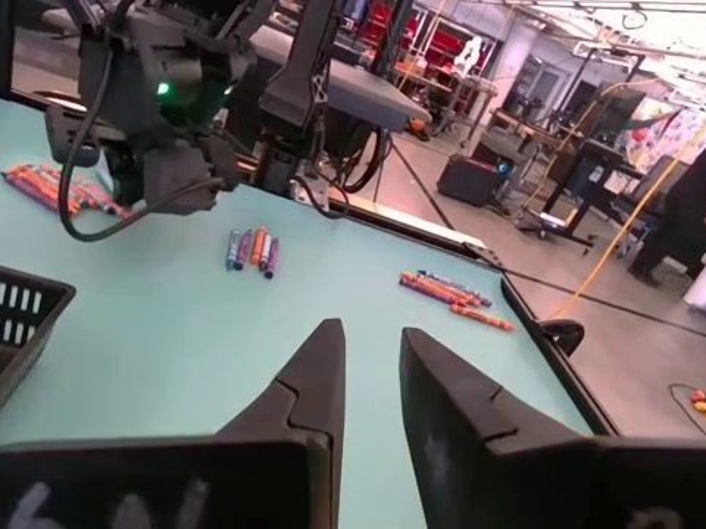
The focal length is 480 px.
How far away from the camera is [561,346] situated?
2.025ft

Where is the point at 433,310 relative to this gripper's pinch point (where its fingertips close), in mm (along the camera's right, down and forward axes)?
(90, 37, 474)

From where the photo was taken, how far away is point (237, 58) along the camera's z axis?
35.4 centimetres

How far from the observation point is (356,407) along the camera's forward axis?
0.39 m

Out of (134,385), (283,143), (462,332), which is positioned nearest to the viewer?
(134,385)

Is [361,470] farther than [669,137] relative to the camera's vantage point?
No

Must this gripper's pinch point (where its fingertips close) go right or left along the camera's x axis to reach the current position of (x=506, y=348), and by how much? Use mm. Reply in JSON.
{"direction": "right", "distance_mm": 175}

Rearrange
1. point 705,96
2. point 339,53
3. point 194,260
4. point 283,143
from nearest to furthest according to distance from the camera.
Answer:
point 194,260 → point 283,143 → point 339,53 → point 705,96

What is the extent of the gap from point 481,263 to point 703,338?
388.6cm

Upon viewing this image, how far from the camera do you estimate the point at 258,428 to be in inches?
2.41

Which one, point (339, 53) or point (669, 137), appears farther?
point (669, 137)

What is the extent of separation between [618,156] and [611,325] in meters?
1.48

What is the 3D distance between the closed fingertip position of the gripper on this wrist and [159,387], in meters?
0.27

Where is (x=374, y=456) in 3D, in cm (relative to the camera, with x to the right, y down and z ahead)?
(1.6, 14.2, 35.2)

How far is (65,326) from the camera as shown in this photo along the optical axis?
0.34 m

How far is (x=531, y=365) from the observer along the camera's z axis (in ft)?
1.85

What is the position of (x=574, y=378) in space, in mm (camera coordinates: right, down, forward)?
(249, 129, 545)

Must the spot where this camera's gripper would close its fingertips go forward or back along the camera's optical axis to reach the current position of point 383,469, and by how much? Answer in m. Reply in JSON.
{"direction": "forward", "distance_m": 0.234}

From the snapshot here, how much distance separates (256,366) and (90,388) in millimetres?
123

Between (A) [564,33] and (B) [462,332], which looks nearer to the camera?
(B) [462,332]

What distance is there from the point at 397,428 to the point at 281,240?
284mm

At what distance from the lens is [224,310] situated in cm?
42.6

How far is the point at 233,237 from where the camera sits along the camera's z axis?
0.53 metres

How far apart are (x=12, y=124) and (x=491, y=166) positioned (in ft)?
13.86

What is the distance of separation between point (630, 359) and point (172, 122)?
315.4 centimetres

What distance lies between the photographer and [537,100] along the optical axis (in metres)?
4.44

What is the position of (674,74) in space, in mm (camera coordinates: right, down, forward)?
(2608, -1548, 3952)
